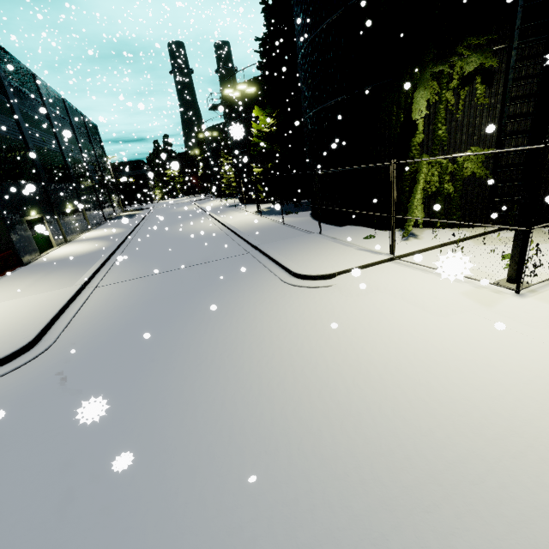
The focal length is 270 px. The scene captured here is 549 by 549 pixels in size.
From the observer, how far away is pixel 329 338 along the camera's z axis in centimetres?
577

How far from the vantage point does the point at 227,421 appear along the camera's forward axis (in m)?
4.14

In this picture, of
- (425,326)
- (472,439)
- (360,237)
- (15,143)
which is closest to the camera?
(472,439)

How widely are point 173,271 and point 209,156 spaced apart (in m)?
46.8

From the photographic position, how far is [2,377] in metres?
6.11

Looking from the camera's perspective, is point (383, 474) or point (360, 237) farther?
point (360, 237)

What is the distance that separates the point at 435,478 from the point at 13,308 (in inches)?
497

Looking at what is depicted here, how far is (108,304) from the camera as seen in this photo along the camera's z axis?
929 cm

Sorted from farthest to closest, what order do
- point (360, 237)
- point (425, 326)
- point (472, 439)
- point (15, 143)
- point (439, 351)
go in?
1. point (15, 143)
2. point (360, 237)
3. point (425, 326)
4. point (439, 351)
5. point (472, 439)

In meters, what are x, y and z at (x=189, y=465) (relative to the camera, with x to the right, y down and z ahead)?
(-1.12, 2.49, 3.59)

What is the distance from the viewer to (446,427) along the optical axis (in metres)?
3.58

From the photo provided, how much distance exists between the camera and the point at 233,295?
8570mm

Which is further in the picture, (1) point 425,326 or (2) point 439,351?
(1) point 425,326

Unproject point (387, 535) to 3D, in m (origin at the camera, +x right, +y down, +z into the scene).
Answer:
(1.09, 2.52, 2.64)

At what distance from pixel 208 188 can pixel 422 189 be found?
186 feet

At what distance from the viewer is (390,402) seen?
13.3ft

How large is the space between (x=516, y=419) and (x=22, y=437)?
285 inches

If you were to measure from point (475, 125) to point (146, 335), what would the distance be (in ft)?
41.3

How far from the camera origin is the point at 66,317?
8547mm

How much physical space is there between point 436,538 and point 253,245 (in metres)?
11.8

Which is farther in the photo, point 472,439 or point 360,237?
point 360,237

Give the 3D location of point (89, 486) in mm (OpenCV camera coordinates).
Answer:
(-2352, 2701, 3492)

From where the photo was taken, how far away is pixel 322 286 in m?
8.23
